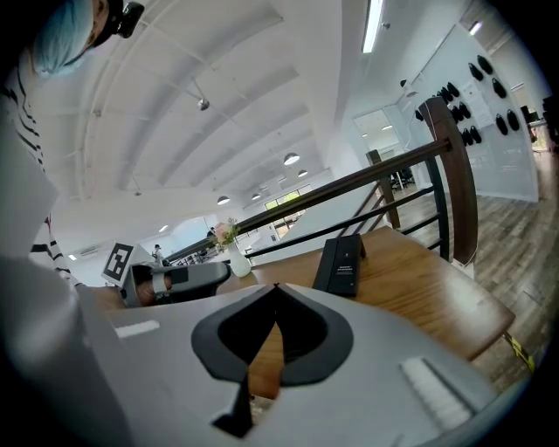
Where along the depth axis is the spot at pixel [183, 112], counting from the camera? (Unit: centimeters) 222.1 cm
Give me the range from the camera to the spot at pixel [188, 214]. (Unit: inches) 210.7 in
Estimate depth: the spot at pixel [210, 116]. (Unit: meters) 2.762 m
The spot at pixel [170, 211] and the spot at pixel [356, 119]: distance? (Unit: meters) 7.434 m
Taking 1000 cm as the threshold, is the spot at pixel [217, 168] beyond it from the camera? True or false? False
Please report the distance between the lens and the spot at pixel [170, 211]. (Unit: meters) 4.844 m
